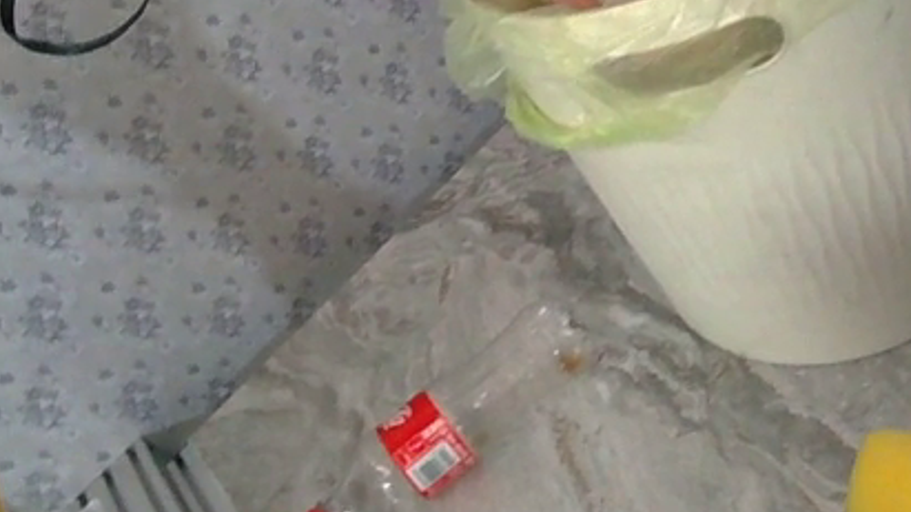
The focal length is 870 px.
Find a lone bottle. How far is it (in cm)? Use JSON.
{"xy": [435, 437], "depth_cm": 58.4}
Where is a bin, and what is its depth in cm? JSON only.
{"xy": [812, 196], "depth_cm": 43.7}
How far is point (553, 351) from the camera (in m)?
0.65
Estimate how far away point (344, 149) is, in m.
0.90
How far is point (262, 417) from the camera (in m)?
0.78
